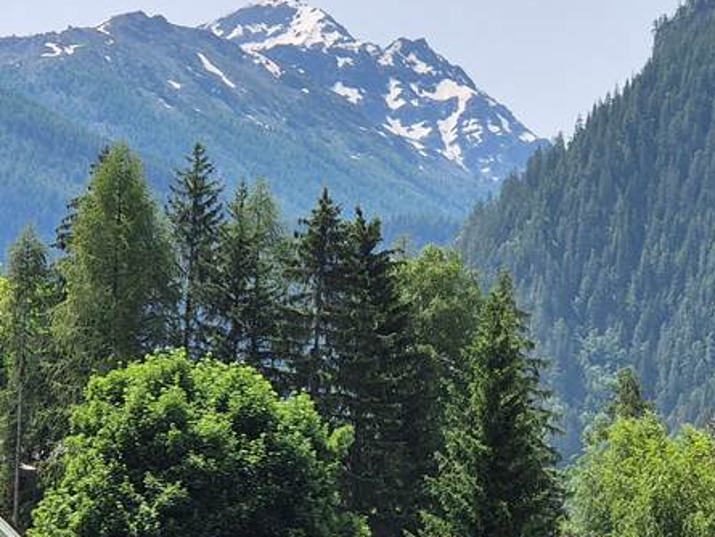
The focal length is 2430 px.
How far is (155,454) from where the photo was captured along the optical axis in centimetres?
7737

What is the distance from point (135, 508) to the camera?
2988 inches

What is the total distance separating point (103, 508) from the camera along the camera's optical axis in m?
76.1

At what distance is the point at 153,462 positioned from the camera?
255ft

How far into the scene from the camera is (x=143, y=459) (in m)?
77.6

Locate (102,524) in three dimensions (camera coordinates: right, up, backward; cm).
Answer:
(-793, -797, -7580)

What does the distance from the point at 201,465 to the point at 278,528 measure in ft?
10.8

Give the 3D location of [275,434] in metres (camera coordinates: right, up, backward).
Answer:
(-2.65, -5.39, -78.89)

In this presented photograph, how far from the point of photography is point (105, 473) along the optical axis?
76.8 metres

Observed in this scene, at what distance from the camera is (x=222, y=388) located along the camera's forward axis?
3156 inches

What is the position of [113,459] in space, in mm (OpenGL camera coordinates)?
(-7732, -6044, -77427)

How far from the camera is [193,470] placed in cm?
7660

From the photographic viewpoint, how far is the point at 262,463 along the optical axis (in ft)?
255
